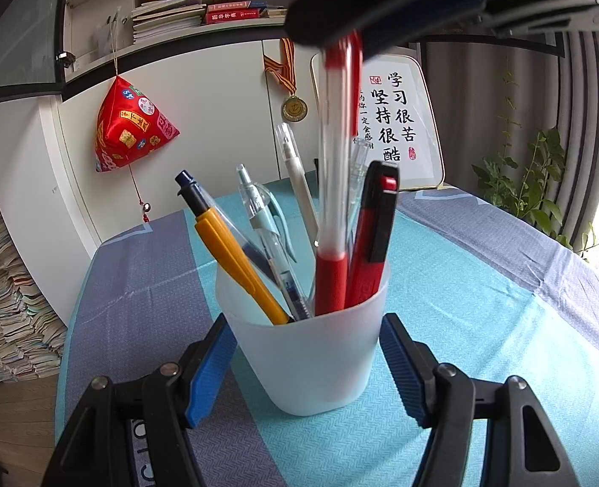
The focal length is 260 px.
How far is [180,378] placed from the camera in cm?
7.0

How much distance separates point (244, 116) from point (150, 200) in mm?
299

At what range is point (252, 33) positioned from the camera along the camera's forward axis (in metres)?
0.467

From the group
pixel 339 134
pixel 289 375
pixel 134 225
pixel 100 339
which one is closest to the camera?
pixel 339 134

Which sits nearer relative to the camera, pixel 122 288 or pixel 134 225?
pixel 122 288

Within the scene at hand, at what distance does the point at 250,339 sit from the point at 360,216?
0.058 m

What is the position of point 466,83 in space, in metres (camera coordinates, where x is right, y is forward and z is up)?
(0.521, 0.583, 0.518)

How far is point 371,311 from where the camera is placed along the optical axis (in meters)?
0.088

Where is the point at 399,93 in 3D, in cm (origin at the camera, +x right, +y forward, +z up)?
(15.6, 34.4, 24.2)

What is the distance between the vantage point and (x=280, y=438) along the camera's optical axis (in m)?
0.117

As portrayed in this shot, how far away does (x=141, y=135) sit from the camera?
0.398m

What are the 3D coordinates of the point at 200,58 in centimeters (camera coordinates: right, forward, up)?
(-22.6, 44.4, 41.5)

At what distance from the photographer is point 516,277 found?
7.50 inches

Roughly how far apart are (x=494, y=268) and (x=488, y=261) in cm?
1.1

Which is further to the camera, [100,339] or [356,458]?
[100,339]

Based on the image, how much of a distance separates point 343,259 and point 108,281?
0.309 m

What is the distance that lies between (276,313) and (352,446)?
0.089 m

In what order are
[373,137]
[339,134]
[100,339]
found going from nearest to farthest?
[339,134]
[100,339]
[373,137]

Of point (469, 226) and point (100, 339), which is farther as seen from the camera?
point (469, 226)

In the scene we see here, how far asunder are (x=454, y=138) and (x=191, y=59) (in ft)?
2.688

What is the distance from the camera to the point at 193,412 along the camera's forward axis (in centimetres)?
6.2

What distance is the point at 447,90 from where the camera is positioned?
66.8 cm

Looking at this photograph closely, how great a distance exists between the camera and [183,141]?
52.3 centimetres
